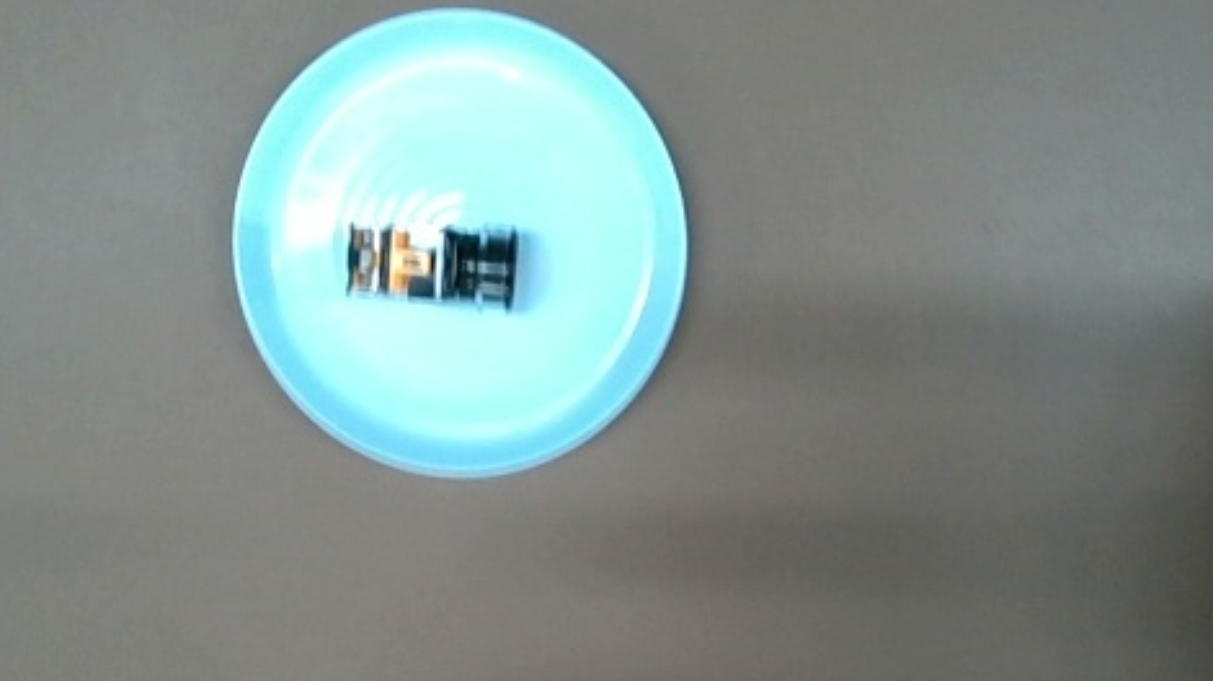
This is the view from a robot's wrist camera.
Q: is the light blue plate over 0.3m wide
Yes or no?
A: no
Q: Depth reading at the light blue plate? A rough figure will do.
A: about 0.41m
